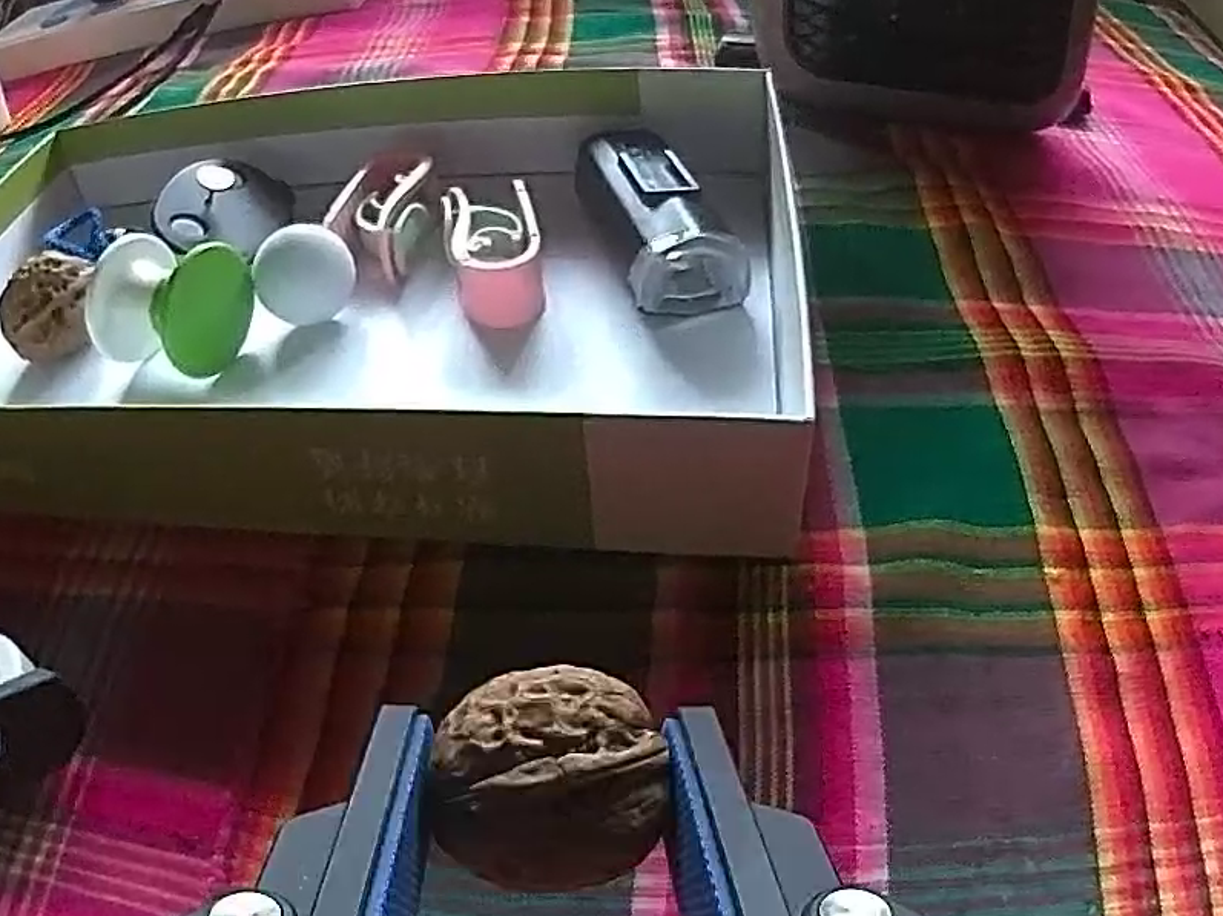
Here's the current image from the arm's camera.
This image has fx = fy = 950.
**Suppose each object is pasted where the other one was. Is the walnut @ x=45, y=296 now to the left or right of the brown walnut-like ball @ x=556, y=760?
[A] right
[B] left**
A

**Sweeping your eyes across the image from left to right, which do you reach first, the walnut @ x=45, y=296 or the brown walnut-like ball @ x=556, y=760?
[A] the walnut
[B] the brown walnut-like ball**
A

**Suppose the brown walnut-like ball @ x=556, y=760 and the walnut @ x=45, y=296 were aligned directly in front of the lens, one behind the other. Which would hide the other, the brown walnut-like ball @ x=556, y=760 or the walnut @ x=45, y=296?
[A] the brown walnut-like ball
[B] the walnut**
A

